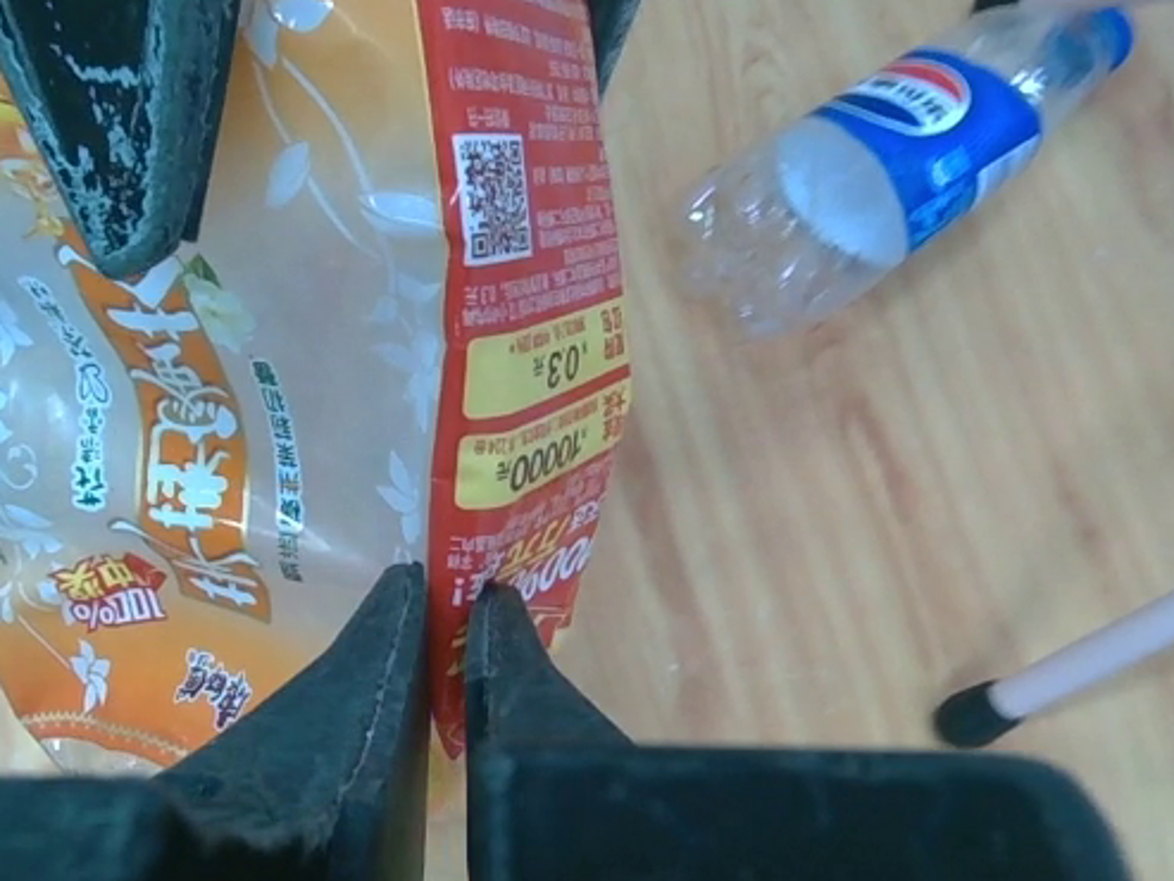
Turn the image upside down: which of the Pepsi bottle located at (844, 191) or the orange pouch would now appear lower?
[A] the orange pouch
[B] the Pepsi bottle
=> B
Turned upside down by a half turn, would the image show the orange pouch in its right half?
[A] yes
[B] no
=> A
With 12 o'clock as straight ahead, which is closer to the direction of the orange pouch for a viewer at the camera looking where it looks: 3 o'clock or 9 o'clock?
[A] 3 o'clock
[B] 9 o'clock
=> B
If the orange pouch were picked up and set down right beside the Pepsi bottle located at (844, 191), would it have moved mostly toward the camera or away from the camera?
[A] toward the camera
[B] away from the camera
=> B
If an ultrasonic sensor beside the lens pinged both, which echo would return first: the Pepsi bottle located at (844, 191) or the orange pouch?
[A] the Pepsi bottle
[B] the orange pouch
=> B
